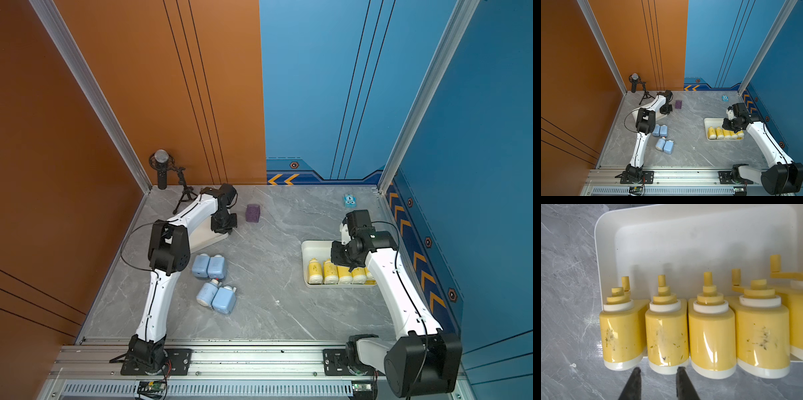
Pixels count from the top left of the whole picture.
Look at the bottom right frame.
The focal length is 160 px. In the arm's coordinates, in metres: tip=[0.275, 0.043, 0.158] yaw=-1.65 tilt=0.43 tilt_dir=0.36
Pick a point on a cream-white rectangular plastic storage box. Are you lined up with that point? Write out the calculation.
Cream-white rectangular plastic storage box: pixel (705, 207)
Going straight down, the gripper lands at: (671, 336)
Error right in the picture ≈ 0.035 m
Error up in the picture ≈ 0.139 m
Picture right, in the arm's axes = (cos(yaw), sin(yaw)) = (cos(-1.65), sin(-1.65)) = (-0.079, -0.997)
Picture up, in the arm's axes = (-sin(yaw), cos(yaw)) = (0.997, -0.079)
Move = error right × picture right + error up × picture up = 0.035 × (-0.079, -0.997) + 0.139 × (0.997, -0.079) = (0.136, -0.046) m
Target = tip + move = (0.275, 0.043) + (0.136, -0.046) = (0.411, -0.003) m
Distance to move = √(0.136² + (-0.046)²) = 0.144 m
Lined up (within 0.02 m)? 0.144 ≥ 0.02, so no
